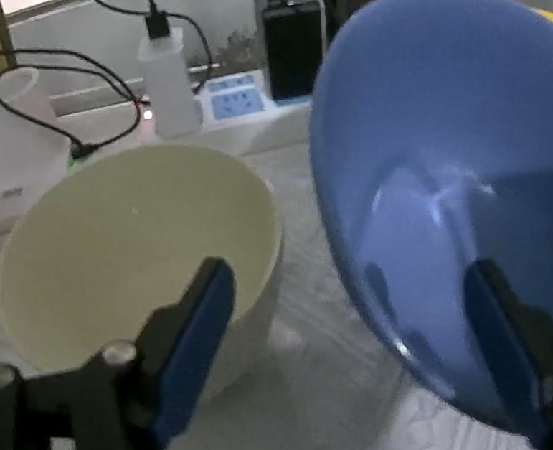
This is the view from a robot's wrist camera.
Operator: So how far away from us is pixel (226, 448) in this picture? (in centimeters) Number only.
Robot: 16.1
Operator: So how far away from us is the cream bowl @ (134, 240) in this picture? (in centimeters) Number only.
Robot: 21.1
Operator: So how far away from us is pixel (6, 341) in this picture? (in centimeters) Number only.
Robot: 20.1
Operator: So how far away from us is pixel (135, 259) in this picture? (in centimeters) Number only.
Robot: 21.6
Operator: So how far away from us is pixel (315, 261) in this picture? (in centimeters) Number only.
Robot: 22.3
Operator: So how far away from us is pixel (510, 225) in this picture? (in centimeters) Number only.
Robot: 16.9
